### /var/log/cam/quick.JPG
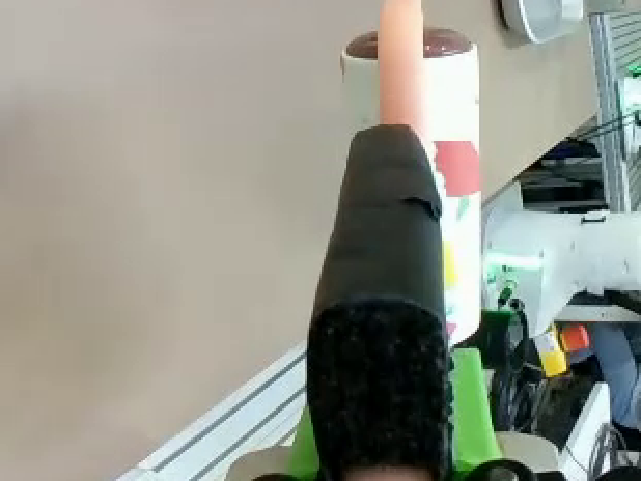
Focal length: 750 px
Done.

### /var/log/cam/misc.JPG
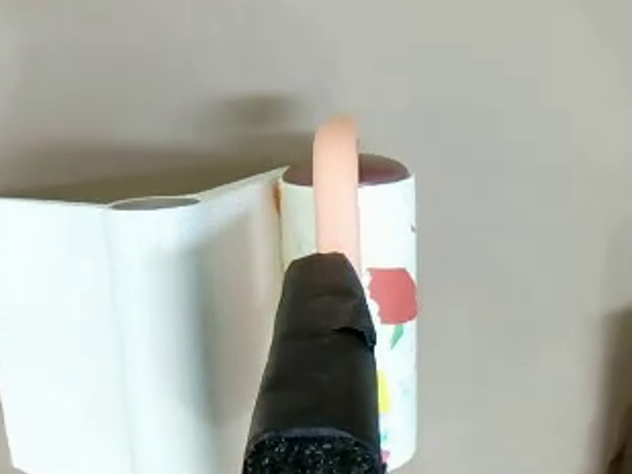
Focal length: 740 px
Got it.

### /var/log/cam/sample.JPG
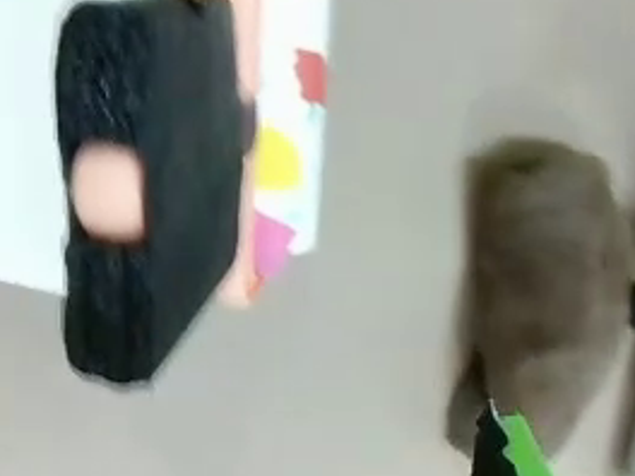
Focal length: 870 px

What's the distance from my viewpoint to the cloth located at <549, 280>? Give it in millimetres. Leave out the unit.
430
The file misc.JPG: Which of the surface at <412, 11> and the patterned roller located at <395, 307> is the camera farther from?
surface at <412, 11>
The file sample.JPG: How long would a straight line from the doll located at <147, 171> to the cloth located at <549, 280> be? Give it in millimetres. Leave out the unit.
302
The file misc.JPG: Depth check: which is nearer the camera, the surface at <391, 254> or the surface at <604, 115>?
surface at <391, 254>
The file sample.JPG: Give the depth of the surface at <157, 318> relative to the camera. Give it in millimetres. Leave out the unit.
179
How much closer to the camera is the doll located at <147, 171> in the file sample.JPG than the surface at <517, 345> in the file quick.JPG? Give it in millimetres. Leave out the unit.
800
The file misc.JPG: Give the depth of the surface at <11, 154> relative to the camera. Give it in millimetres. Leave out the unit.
243
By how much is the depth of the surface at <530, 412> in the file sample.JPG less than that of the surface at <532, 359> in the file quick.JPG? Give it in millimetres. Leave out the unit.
668
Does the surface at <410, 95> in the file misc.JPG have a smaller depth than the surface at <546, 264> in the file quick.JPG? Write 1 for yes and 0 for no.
1
